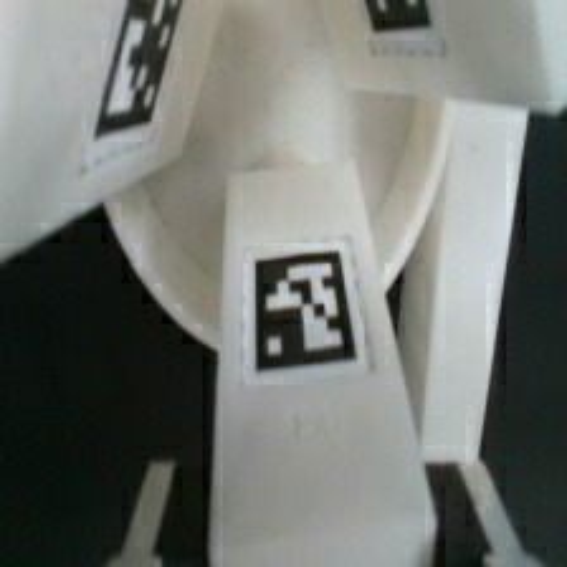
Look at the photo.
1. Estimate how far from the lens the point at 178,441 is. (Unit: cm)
16.6 centimetres
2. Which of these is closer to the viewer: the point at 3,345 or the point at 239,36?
the point at 239,36
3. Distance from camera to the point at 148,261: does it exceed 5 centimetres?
yep
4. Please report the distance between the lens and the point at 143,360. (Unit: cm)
15.7 centimetres
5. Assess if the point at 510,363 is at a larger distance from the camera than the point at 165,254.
yep
